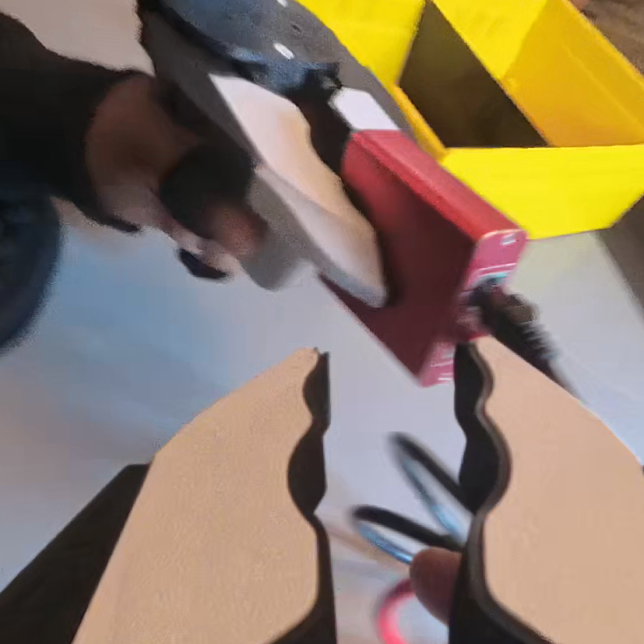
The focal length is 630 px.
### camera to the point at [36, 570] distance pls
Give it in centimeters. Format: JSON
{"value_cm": 7.9}

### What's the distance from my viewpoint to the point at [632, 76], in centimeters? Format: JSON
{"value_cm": 52.3}

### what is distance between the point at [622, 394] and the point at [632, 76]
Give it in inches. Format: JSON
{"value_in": 11.0}

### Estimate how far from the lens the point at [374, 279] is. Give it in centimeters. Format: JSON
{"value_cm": 20.0}

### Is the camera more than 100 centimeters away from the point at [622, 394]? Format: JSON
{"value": false}

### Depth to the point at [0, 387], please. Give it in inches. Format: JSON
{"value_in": 11.6}

